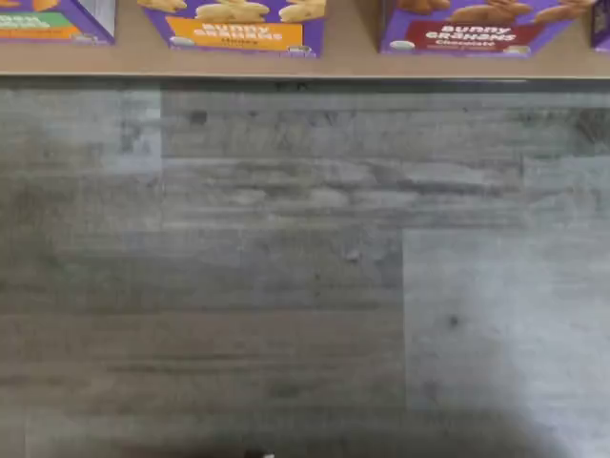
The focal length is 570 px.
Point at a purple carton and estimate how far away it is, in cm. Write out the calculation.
Pixel: (287, 28)
Edges: (157, 28), (322, 28)
Size in pixels = 322 - 157 = 165 px
Real size ≈ 13.4 cm
Distance = focal length * real size / size in pixels = 570 * 13.4 / 165 = 46.3 cm
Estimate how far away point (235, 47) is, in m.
0.500
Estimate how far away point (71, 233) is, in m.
0.584
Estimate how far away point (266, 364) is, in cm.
58.6
